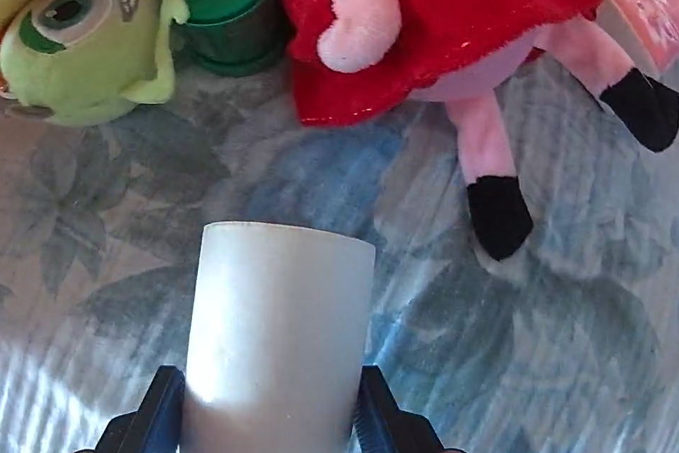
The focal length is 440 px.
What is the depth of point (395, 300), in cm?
13.8
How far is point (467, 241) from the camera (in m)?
0.137
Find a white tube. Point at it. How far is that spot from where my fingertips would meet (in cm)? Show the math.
Where the fingertips would meet: at (278, 382), depth ≈ 12.9 cm
White tube: at (283, 298), depth ≈ 9.1 cm
Ahead = object depth − fingertip depth = 9.1 − 12.9 = -3.8 cm
Right of the fingertips ≈ 0.1 cm
Down from the fingertips ≈ -2.9 cm
Distance = √(ahead² + right² + down²) = √((-3.8)² + 0.1² + (-2.9)²) = 4.8 cm
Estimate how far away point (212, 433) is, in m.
0.093
